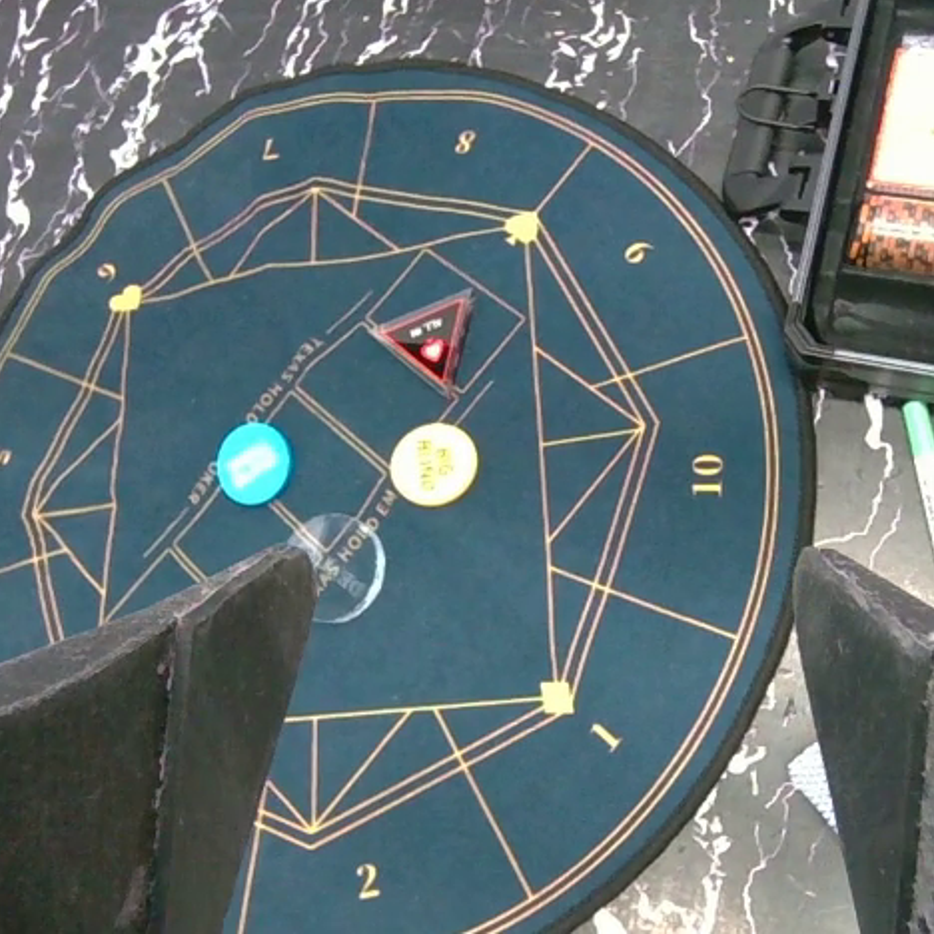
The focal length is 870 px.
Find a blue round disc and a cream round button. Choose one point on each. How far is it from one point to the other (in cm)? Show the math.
Blue round disc: at (252, 464), depth ≈ 52.8 cm
Cream round button: at (434, 456), depth ≈ 50.5 cm
Difference in the image plane ≈ 11.6 cm
Depth difference = 52.8 − 50.5 = 2.3 cm
Straight-line distance = √(difference in the image plane² + depth difference²) = √(11.6² + 2.3²) = 11.8 cm
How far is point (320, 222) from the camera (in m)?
0.576
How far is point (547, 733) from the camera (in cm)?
45.5
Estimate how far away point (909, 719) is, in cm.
9.7
